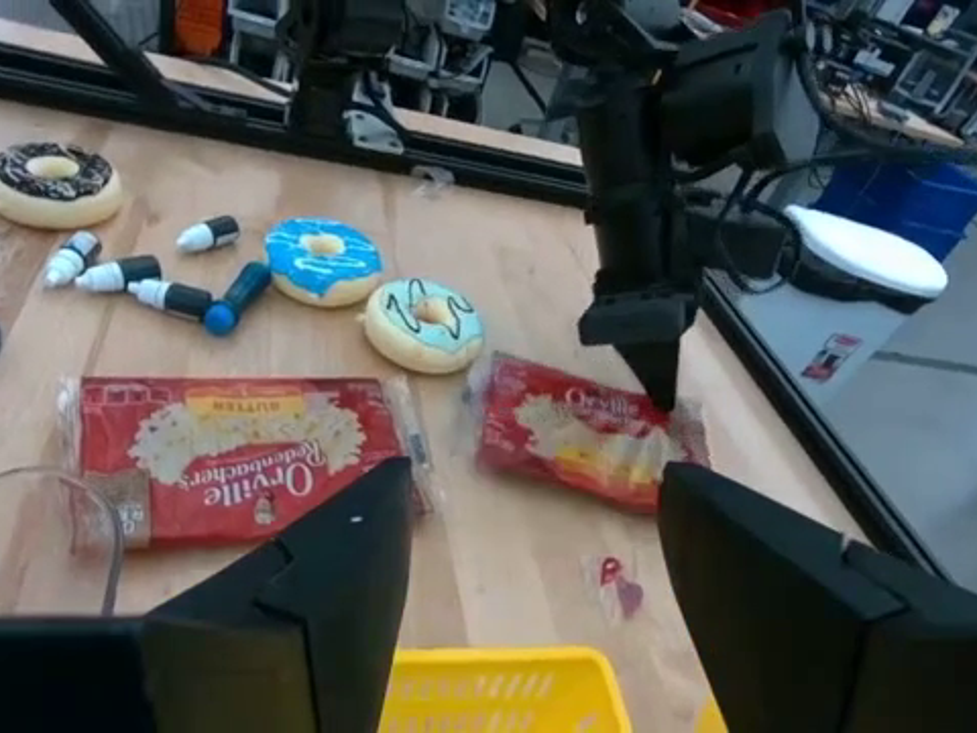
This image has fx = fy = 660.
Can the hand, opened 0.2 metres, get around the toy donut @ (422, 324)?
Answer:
Yes
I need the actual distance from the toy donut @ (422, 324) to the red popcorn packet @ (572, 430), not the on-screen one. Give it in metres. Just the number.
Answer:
0.119
